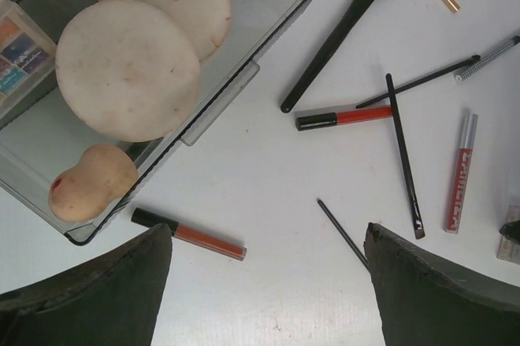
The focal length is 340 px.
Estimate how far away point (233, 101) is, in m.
0.314
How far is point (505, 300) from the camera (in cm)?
6.6
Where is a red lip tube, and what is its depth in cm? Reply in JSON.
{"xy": [465, 151], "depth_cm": 36.5}
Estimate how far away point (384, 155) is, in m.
0.352
